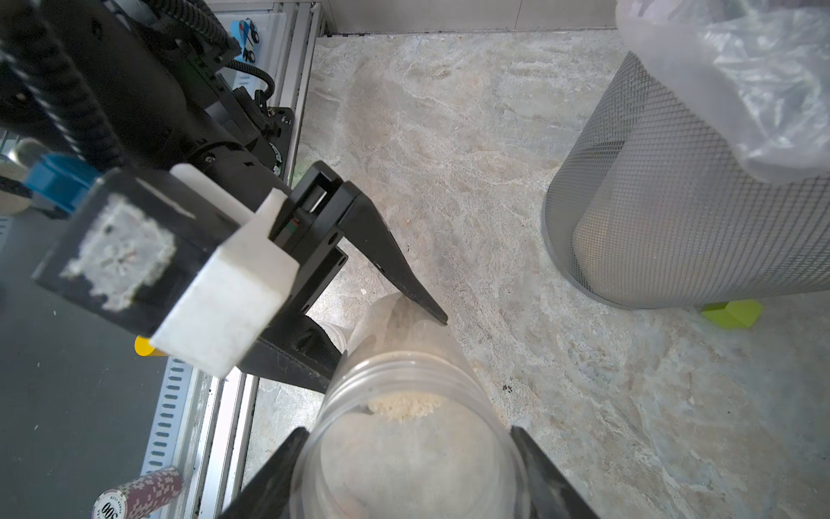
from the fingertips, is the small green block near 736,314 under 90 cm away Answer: Yes
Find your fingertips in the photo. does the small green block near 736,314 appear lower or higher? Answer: Higher
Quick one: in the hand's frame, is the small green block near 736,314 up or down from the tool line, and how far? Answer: Down: 9.6 cm
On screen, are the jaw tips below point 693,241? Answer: Yes
